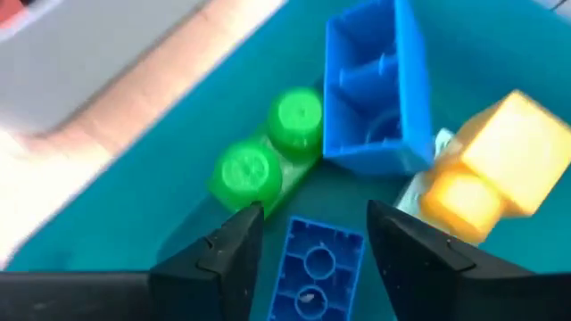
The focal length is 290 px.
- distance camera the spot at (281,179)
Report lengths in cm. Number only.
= 12.5
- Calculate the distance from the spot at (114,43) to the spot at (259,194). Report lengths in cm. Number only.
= 11.0
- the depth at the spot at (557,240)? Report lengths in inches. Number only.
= 5.7
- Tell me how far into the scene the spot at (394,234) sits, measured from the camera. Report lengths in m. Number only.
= 0.082
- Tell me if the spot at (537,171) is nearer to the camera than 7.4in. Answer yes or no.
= yes
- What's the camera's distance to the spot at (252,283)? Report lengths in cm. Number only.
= 8.7
